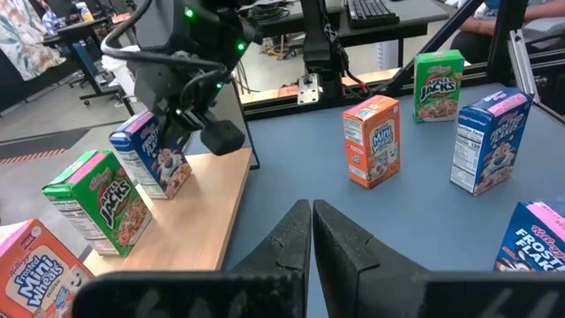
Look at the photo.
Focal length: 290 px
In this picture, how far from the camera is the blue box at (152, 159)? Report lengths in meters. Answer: around 0.419 meters
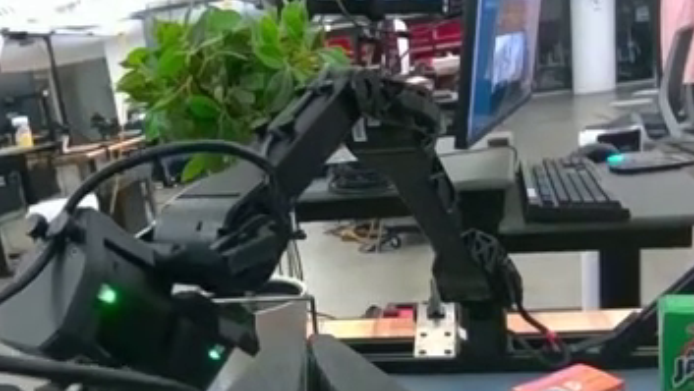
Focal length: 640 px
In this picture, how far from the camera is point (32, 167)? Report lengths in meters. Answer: around 3.988 meters
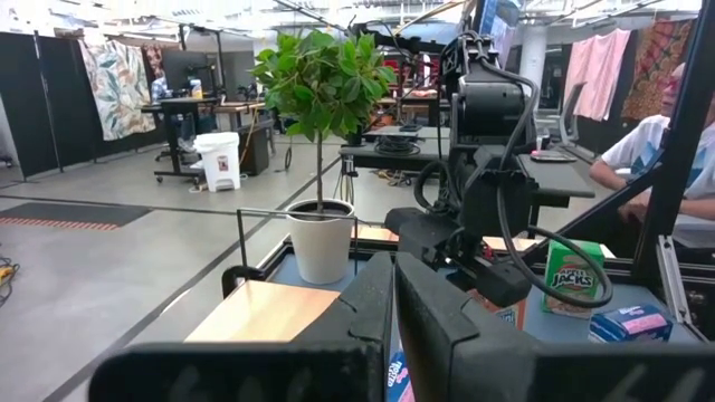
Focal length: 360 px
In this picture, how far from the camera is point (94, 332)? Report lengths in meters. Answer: around 1.763 meters
